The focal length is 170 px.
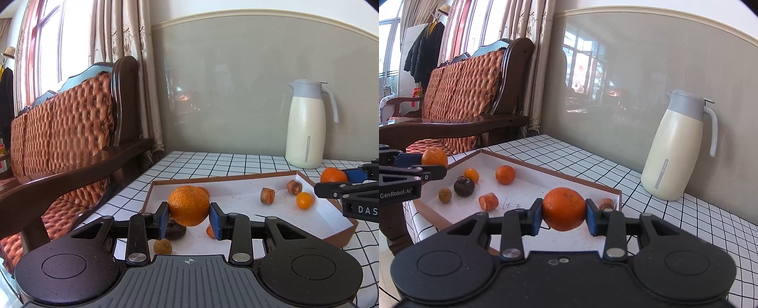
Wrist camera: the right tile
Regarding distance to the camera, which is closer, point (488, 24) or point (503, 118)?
point (503, 118)

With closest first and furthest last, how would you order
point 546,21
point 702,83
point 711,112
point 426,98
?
point 711,112, point 702,83, point 546,21, point 426,98

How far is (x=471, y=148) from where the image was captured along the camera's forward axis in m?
0.68

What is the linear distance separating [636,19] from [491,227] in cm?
68.8

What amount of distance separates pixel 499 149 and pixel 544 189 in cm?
24.5

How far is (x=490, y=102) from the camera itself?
64.6 centimetres

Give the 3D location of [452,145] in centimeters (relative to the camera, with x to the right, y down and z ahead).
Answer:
(-60.1, -8.9, 82.2)

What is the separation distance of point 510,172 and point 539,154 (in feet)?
0.66

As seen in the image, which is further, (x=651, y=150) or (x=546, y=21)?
(x=546, y=21)

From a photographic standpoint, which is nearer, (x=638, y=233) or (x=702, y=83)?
(x=638, y=233)

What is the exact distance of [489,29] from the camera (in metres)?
1.09

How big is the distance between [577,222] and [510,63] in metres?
0.68

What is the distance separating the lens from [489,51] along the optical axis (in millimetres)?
725

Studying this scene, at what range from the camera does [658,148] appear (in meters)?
0.39

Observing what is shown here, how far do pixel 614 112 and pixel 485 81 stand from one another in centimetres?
54.9

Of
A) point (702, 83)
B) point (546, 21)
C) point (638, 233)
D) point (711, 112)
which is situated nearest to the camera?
point (638, 233)

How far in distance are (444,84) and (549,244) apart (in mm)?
1382

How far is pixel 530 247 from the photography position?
0.23 metres

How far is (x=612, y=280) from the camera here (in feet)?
0.14

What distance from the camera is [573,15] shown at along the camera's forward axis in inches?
21.89

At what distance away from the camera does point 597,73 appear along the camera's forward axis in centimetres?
57.7

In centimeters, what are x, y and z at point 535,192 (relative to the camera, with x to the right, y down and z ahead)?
(-5.8, 6.4, 35.7)

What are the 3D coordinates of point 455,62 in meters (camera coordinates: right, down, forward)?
(-0.827, -0.756, 1.014)
